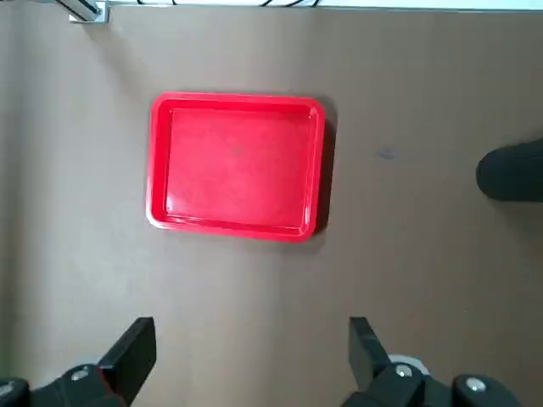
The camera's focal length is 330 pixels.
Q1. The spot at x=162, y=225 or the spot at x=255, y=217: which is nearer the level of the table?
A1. the spot at x=255, y=217

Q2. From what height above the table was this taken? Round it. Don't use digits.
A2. sixty-three centimetres

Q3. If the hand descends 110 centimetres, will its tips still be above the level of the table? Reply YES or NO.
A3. NO

